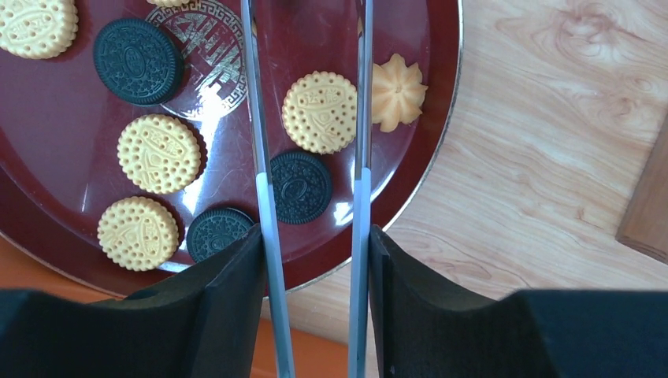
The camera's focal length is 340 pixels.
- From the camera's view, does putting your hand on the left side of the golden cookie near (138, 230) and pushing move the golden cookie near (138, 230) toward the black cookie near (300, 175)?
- Yes.
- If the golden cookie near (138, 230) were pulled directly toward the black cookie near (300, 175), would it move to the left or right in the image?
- Right.
